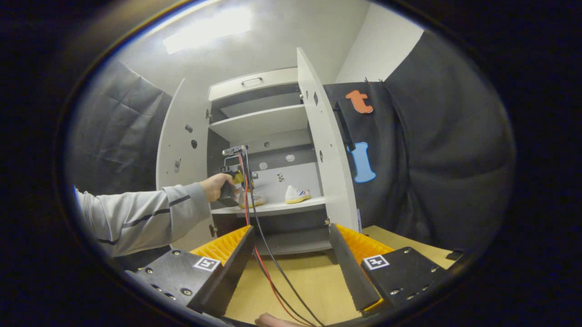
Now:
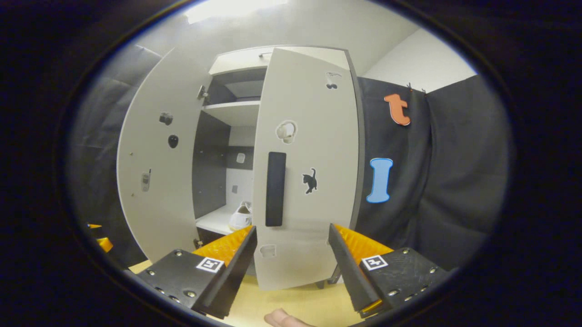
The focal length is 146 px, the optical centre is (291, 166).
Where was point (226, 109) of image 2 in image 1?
[226, 124]
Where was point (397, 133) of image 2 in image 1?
[364, 121]
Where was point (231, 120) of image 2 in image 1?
[229, 136]
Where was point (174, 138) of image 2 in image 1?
[194, 142]
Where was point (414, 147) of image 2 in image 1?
[383, 128]
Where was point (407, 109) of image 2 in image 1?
[368, 99]
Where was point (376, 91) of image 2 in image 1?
[338, 92]
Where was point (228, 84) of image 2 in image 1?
[222, 108]
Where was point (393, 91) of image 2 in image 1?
[352, 88]
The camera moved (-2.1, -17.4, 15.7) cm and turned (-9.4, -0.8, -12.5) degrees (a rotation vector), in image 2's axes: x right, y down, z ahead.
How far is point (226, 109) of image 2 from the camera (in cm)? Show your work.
Match in image 1: (226, 124)
Lens distortion: too large to triangulate
Estimated depth: about 42.6 cm
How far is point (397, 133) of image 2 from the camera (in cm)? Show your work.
Match in image 1: (364, 121)
Lens distortion: too large to triangulate
Estimated depth: about 74.9 cm
